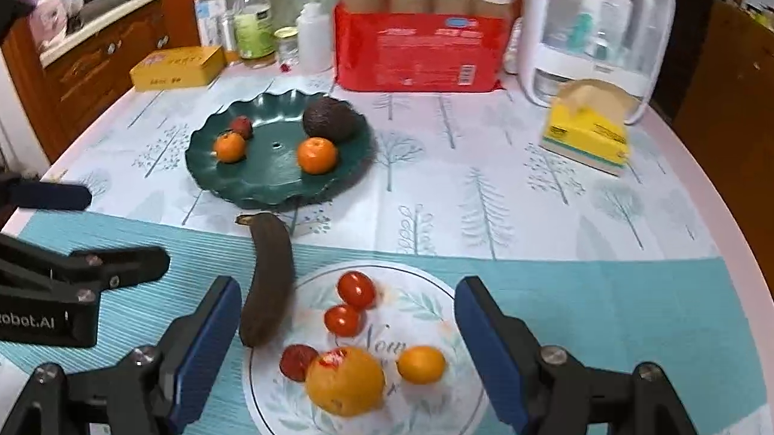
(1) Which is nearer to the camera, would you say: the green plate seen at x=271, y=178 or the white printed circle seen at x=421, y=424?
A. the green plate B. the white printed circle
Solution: B
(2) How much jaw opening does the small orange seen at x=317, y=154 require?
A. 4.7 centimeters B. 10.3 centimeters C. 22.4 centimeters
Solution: A
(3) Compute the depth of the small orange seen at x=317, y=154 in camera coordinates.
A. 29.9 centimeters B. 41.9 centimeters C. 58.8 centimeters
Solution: B
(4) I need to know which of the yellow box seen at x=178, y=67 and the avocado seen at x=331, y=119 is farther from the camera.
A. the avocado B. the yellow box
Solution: B
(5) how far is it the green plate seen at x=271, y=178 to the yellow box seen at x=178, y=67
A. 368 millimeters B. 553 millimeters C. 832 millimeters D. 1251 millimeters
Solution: A
